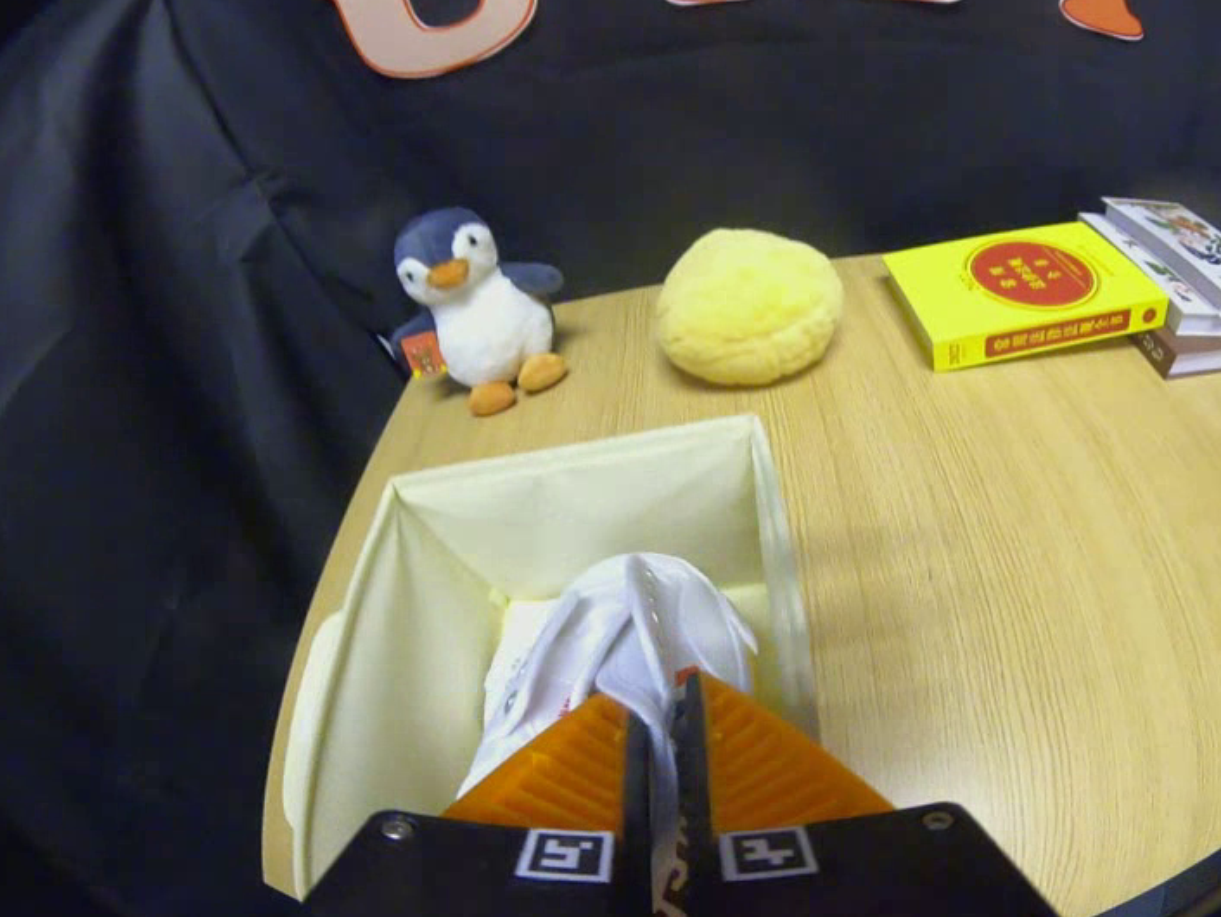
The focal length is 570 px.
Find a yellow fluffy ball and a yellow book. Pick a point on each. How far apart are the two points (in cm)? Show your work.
Yellow fluffy ball: at (746, 305), depth ~ 42.1 cm
Yellow book: at (1022, 294), depth ~ 42.4 cm
Gap across the image ~ 26.6 cm
Depth gap = 42.4 - 42.1 = 0.3 cm
Distance = sqrt(gap across the image**2 + depth gap**2) = sqrt(26.6**2 + 0.3**2) = 26.6 cm
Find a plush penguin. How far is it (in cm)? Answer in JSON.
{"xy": [478, 308], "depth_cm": 49.4}
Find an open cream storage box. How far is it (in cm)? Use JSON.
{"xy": [438, 533], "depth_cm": 28.7}
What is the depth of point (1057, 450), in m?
0.368
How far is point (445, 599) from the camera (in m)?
0.287
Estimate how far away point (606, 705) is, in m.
0.124
